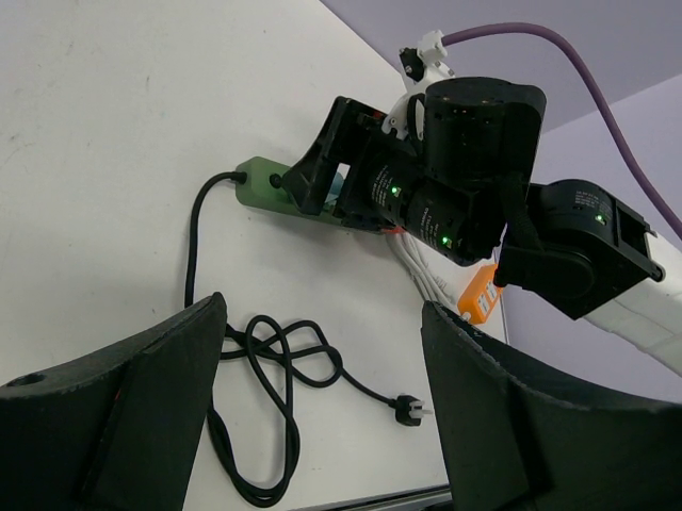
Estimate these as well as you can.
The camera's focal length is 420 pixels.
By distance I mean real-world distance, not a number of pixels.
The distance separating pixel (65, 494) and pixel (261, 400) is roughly 13.6 in.
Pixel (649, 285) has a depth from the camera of 10.0 in.
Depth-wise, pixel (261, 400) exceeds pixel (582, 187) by 4.4 in.
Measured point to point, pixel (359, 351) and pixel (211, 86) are 13.8 in apart.
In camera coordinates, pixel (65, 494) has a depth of 2.6 in.
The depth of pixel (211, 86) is 17.9 in.
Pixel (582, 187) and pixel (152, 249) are 13.4 in apart.
